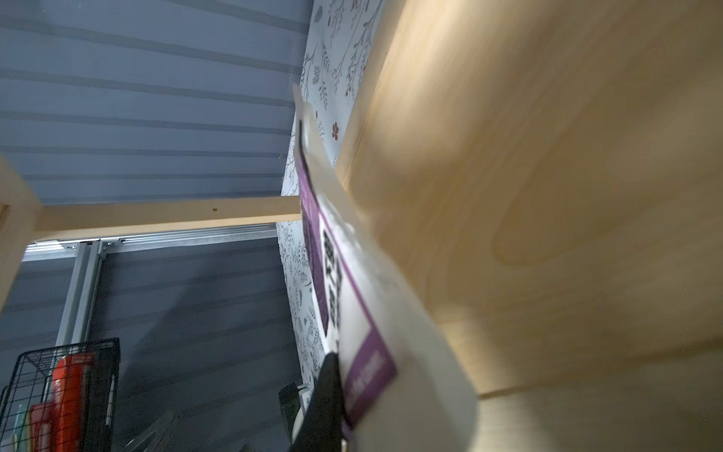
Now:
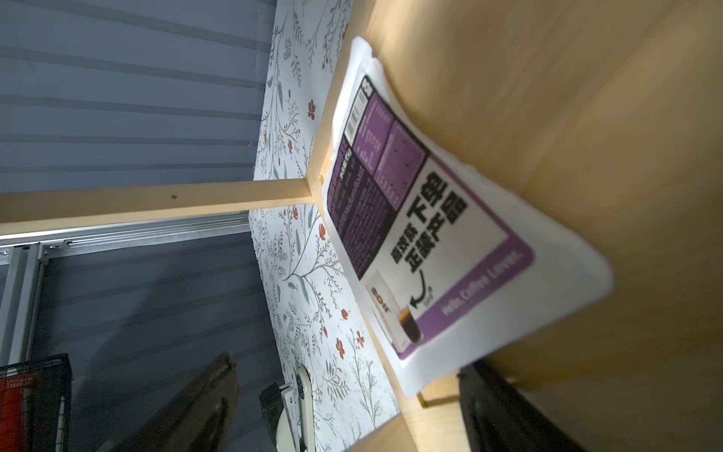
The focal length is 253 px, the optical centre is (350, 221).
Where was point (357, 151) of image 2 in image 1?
moved
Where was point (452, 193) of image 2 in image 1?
moved
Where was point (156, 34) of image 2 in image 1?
[204, 63]
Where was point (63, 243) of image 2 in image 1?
[118, 241]
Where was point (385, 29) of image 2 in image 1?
[394, 75]
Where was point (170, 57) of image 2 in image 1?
[214, 82]
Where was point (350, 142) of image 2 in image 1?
moved
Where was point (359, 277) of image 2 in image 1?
moved
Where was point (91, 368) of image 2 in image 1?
[136, 353]
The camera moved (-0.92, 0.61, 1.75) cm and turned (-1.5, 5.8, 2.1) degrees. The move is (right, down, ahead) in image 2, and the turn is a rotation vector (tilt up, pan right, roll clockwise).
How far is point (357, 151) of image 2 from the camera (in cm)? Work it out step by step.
Match in image 1: it moved, so can't triangulate
Depth by eye ~ 13.0 cm
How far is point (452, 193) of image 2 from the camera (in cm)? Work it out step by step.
Match in image 1: it moved, so can't triangulate
Depth by eye ~ 8.4 cm
